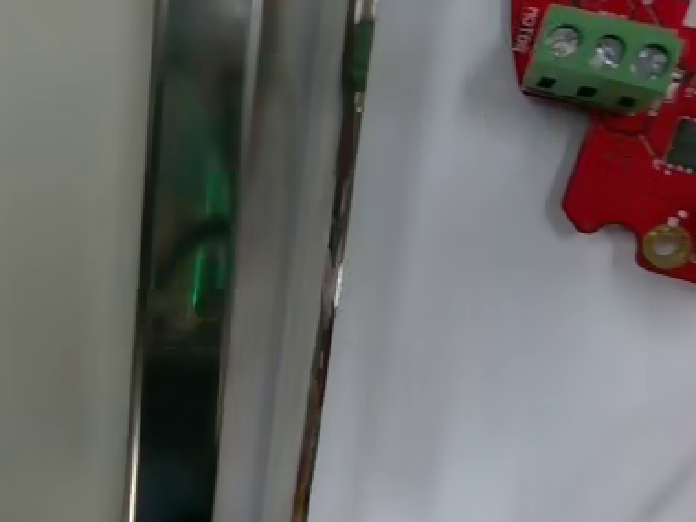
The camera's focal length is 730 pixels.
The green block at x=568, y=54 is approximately 0.016 m in width.
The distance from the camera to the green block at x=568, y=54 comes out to 0.084 m.
